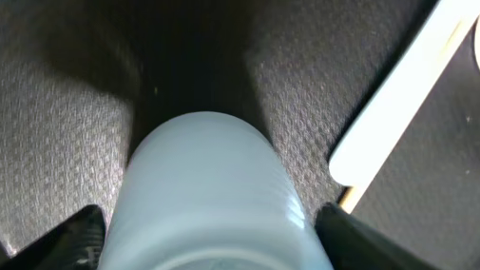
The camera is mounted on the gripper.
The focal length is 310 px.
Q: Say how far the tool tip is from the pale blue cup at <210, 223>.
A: Approx. 3.2 cm
